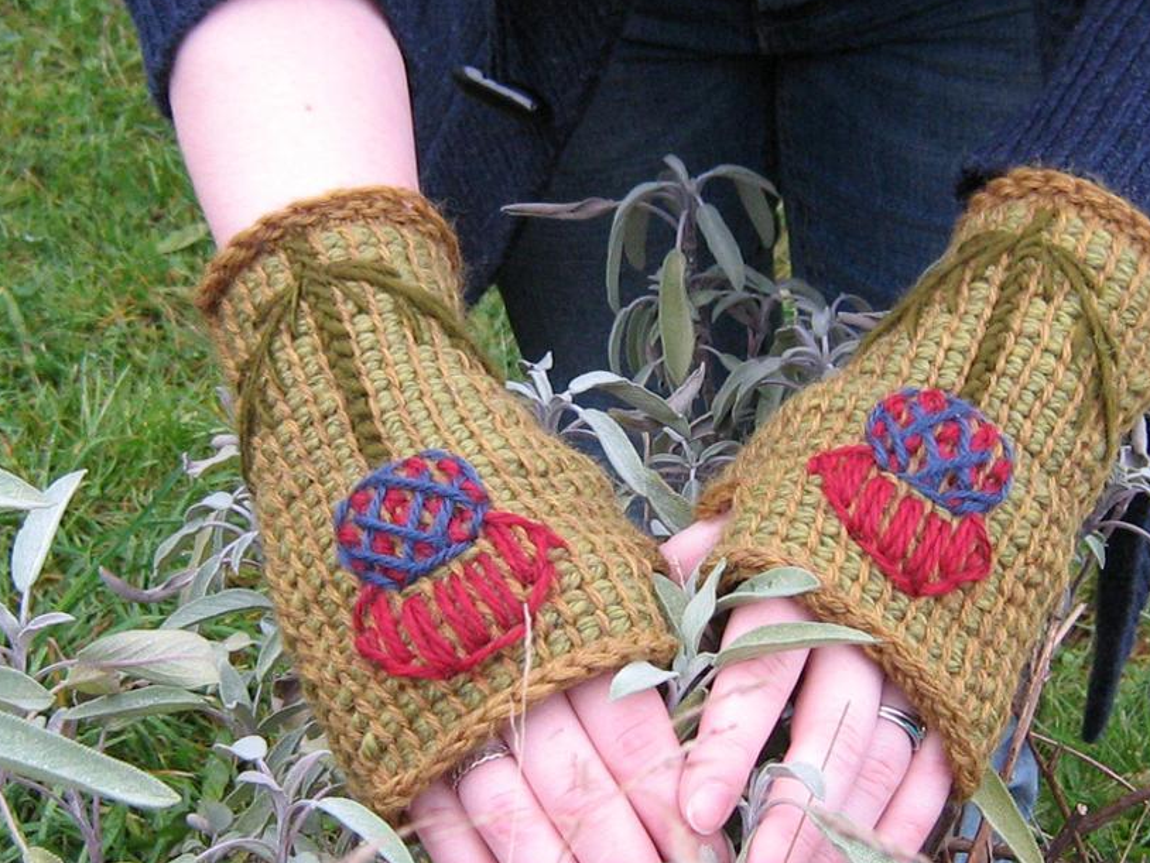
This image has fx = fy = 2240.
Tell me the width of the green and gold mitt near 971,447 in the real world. 8.5 cm.
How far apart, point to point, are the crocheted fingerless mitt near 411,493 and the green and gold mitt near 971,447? 16.1 cm.
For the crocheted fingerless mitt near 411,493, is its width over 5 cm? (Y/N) Y.
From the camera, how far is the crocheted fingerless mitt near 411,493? 63.5 cm.
